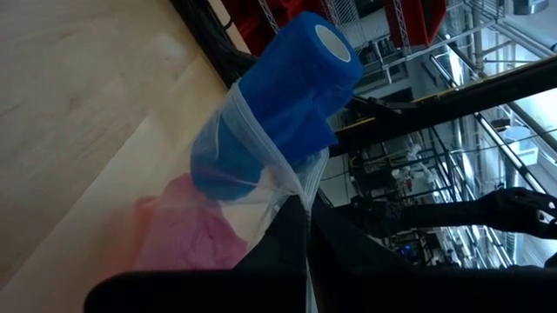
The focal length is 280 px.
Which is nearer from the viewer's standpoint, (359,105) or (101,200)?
(101,200)

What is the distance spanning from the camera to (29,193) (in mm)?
171

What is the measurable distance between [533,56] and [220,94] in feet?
14.623

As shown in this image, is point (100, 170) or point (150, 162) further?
point (150, 162)

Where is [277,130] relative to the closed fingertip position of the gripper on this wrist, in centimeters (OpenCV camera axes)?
(-1.2, -3.2, 1.9)

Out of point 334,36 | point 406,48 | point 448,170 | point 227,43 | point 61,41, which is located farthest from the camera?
point 448,170

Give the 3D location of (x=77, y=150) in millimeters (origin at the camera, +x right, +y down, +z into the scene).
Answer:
(-149, -6, 206)

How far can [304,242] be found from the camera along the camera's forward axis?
0.230 feet

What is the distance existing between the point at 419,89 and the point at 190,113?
198.16 inches

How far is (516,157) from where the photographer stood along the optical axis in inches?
144.92

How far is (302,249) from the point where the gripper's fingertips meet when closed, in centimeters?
4.4

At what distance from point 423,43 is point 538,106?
2937 millimetres

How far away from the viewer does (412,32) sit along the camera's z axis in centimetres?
157.5

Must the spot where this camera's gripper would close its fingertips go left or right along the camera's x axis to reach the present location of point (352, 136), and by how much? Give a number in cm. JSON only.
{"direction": "right", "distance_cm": 11.6}

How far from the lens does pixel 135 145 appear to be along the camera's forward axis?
0.255 meters

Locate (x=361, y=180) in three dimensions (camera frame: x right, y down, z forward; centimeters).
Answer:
(149.7, 39.3, 519.9)

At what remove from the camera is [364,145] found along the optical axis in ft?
1.644

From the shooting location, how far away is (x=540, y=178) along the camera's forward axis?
3.438 meters

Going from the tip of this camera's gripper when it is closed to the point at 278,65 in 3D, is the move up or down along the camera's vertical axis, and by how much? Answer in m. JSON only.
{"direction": "up", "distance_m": 0.058}

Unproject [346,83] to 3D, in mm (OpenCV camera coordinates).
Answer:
(28, -32, 117)

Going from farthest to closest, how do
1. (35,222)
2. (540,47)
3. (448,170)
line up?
(448,170), (540,47), (35,222)

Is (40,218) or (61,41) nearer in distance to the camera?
(40,218)

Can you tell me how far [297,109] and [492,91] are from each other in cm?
44.5

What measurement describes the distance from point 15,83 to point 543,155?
477.6 cm

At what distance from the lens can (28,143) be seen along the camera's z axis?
0.584 ft

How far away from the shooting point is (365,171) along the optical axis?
5269mm

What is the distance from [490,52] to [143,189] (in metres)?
4.978
